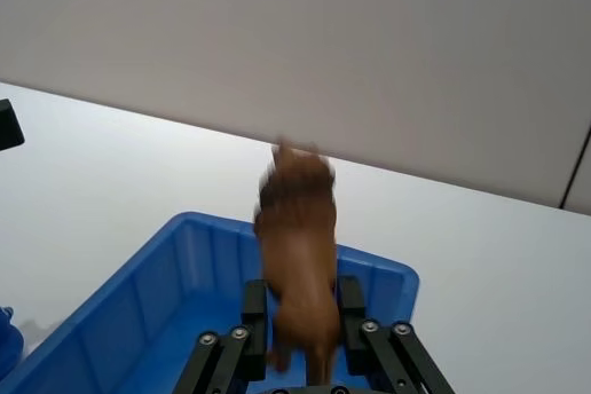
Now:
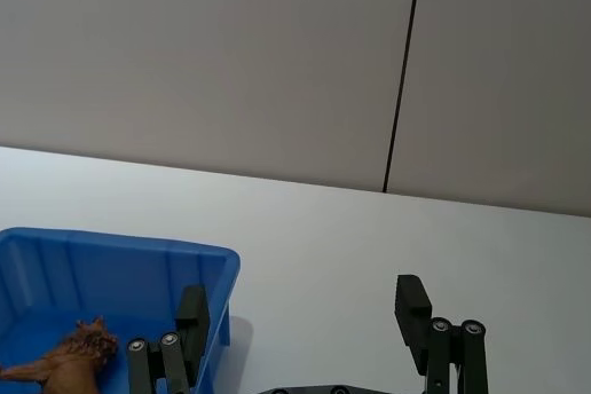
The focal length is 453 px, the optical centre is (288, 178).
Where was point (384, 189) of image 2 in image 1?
[561, 205]
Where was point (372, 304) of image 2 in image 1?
[555, 345]
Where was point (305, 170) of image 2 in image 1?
[468, 173]
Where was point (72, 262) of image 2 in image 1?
[241, 253]
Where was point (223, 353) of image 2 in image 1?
hidden
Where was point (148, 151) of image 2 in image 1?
[301, 137]
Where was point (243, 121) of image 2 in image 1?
[406, 115]
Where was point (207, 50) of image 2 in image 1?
[378, 37]
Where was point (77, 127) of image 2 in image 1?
[235, 108]
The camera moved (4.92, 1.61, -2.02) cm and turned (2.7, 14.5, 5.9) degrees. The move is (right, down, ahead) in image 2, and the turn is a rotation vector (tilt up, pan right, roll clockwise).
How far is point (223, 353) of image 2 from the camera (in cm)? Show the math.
Match in image 1: hidden, so can't triangulate
Depth by eye ≈ 32.6 cm
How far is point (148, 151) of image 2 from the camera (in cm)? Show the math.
Match in image 1: (301, 137)
Lens distortion: small
Without the rotation = (301, 137) rotated by (-2.7, -14.5, -5.9) degrees = (182, 163)
Shift in x = 182 - 148 = 34 px
Pixels from centre = 182 - 288 = -106 px
Depth = (focal length * move right - pixels from centre * move ahead) / shift = (453 * 4.92 - (-106) * (-2.02)) / 34 = (2228.76 - 214.12) / 34 = 2014.64 / 34 = 59.3 cm
